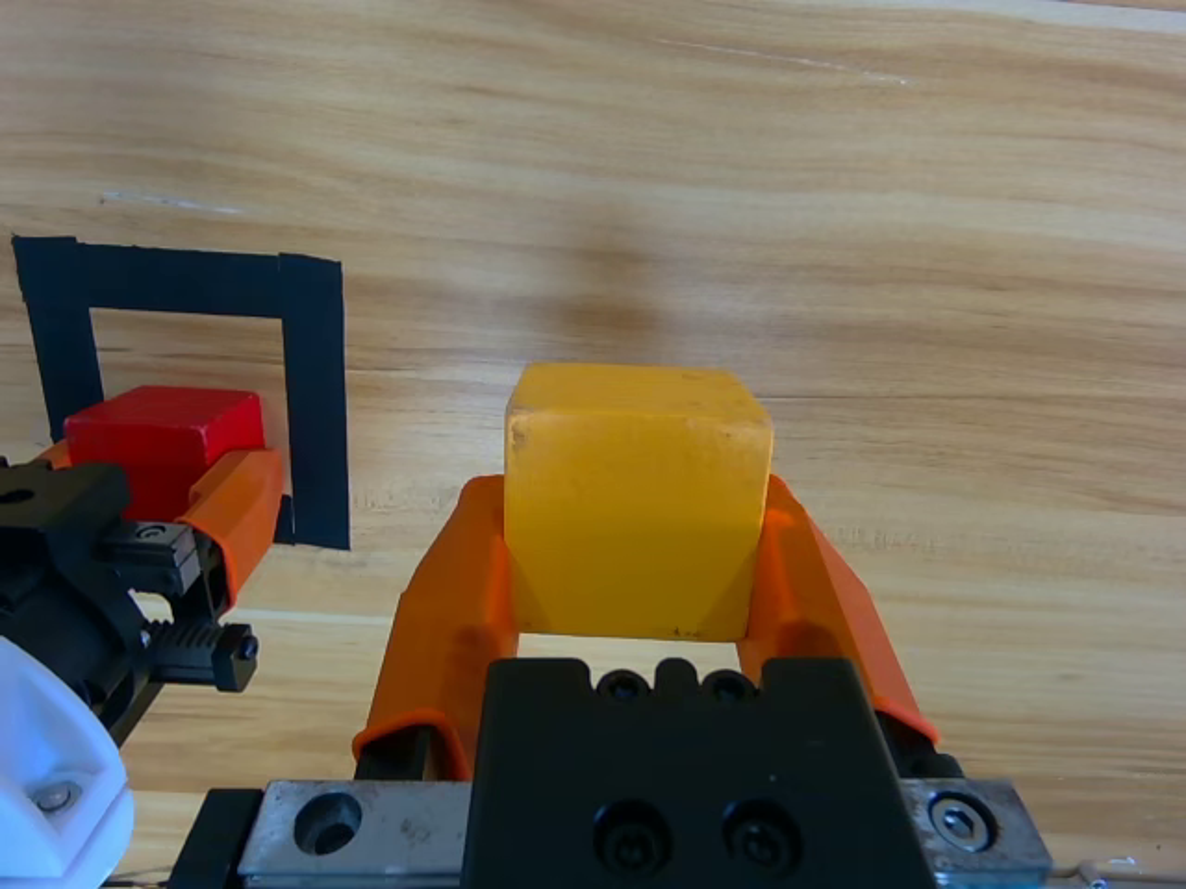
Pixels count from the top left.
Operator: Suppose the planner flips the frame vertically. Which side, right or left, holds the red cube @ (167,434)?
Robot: left
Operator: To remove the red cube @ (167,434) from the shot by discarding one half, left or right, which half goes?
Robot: left
